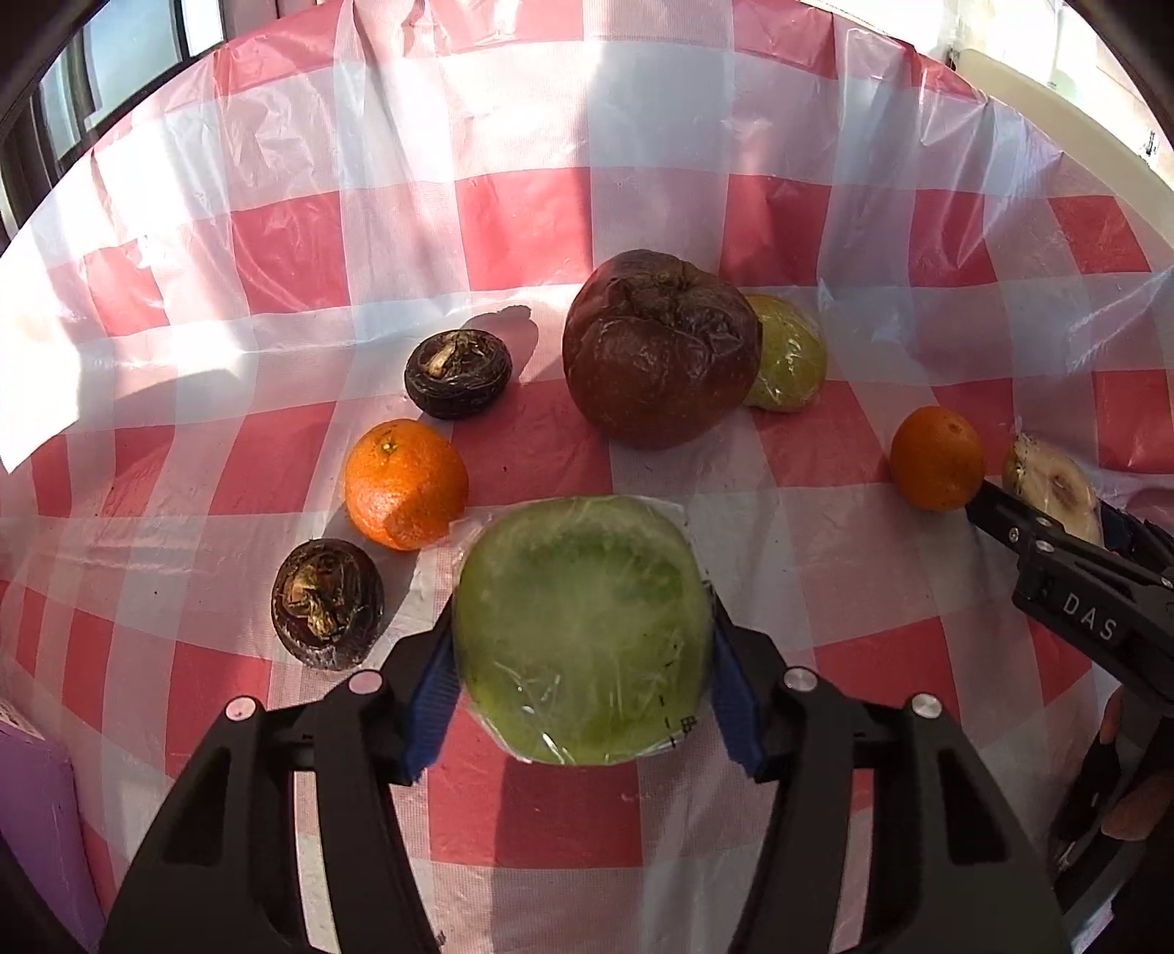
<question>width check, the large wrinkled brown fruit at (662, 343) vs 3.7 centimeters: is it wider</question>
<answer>Yep.</answer>
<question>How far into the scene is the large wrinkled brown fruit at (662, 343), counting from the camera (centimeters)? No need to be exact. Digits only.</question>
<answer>11</answer>
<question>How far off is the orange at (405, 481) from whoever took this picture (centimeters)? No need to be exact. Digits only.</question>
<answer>12</answer>
